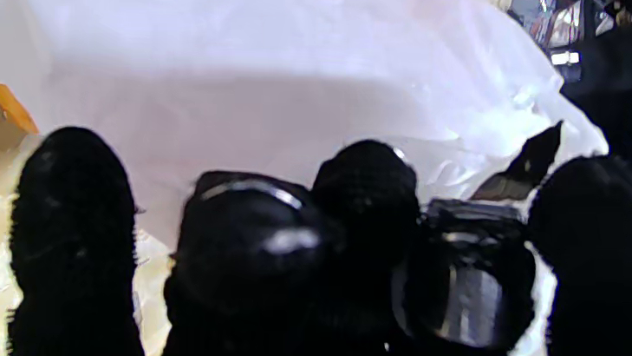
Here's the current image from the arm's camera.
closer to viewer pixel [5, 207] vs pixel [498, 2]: Pixel [5, 207].
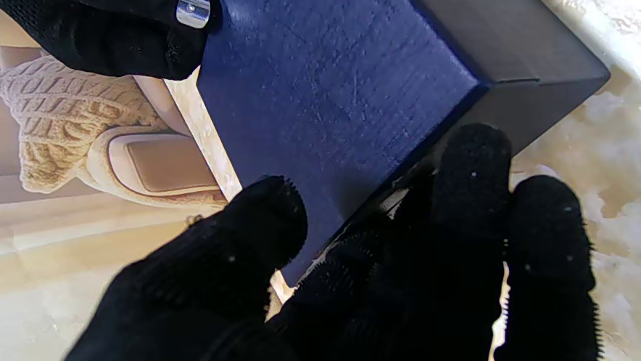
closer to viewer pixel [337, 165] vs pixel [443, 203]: Pixel [443, 203].
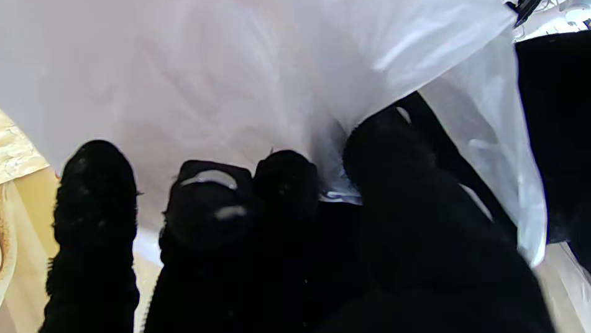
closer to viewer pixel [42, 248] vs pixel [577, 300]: Pixel [42, 248].
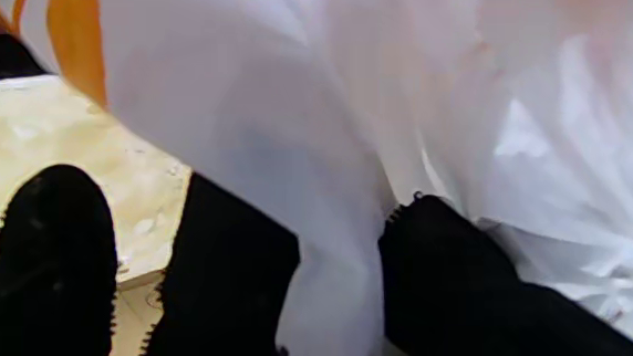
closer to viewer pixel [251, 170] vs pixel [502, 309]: Pixel [502, 309].
